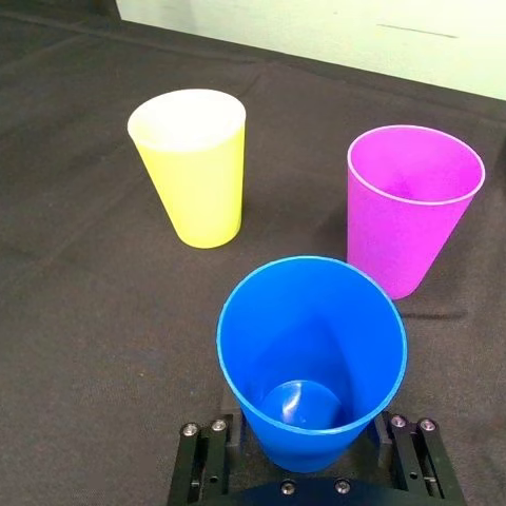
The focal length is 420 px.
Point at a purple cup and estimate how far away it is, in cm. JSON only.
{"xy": [413, 206], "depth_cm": 17.6}
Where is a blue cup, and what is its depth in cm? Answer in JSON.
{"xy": [311, 358], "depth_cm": 18.4}
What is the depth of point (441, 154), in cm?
21.5
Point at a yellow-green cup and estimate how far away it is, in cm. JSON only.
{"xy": [193, 164], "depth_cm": 21.2}
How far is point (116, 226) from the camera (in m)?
0.288
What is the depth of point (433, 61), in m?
0.640
